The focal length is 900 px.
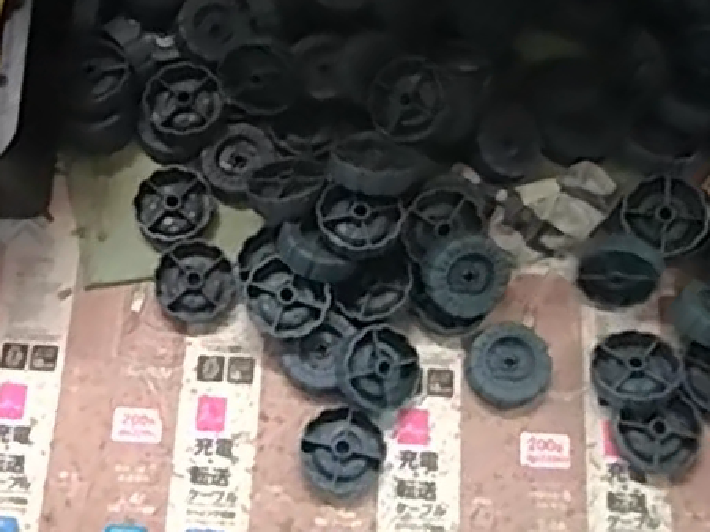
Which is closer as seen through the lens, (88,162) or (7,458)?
(7,458)

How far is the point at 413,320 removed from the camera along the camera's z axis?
0.437m

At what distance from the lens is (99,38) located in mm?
444

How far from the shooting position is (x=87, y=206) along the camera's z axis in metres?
0.449

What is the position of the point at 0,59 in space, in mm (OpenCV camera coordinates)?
(-144, -84, 358)

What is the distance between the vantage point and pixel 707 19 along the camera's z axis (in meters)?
0.438

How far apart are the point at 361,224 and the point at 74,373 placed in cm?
15.6

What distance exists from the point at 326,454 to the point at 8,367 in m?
0.159

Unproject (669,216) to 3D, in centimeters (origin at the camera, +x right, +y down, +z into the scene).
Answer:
(15.0, -2.4, 43.4)

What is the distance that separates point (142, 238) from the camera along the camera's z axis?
44.3 centimetres

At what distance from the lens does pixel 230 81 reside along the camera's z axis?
1.453 feet

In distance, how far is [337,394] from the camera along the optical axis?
41.9 centimetres

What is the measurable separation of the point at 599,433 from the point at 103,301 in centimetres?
24.6

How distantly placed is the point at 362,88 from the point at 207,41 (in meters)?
0.084

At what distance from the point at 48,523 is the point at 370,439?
15.3 centimetres

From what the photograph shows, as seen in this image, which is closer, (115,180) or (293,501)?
(293,501)

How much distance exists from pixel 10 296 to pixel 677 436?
32.6 cm

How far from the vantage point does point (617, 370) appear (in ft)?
1.377

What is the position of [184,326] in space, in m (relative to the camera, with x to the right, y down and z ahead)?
(-0.083, 0.030, 0.433)

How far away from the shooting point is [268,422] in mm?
422
